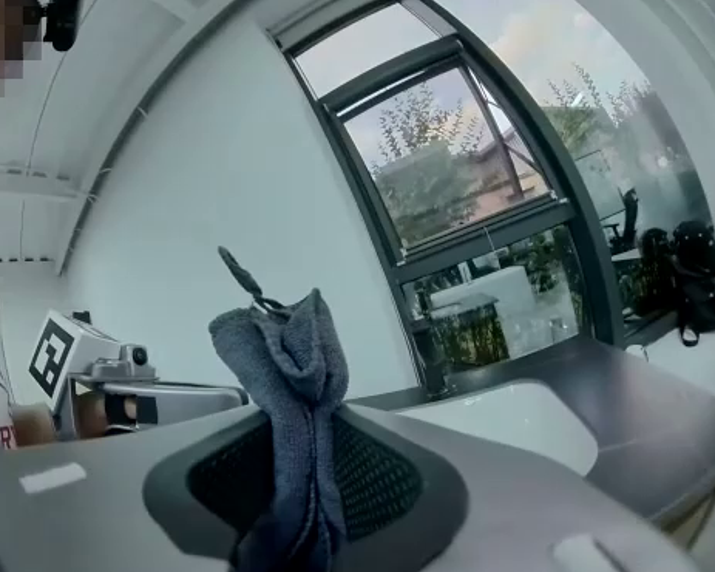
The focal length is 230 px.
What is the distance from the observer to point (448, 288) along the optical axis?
3.317 ft

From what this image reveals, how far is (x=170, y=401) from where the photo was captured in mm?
118

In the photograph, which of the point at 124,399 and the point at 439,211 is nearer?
the point at 124,399

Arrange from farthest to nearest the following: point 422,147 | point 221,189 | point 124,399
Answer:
point 422,147 → point 221,189 → point 124,399

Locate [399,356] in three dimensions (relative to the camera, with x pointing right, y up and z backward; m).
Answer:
(0.122, -0.199, -0.659)

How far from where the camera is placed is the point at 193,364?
907 mm

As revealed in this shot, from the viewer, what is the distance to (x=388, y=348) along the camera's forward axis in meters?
0.665

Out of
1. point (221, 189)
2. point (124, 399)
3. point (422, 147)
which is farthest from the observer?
point (422, 147)

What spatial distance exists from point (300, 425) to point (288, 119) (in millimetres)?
948

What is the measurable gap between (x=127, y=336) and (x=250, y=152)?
4.984 feet

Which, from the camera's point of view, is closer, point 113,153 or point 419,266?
point 419,266

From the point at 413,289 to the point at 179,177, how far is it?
1249 mm

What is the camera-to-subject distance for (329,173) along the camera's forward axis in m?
0.692

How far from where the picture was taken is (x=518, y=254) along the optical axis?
92.2 centimetres

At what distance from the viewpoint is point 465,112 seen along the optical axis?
891mm

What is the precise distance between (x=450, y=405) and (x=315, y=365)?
20.93 inches

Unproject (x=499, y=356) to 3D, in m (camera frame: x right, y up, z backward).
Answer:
(0.664, -0.316, -1.010)

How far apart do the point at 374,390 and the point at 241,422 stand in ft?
2.187

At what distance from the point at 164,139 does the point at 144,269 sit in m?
0.792

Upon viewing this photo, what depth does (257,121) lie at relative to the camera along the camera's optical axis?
0.756 metres

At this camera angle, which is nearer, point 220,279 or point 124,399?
point 124,399

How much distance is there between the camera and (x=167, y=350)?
3.179 feet

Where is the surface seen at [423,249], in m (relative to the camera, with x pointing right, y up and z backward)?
(0.257, 0.138, -0.899)
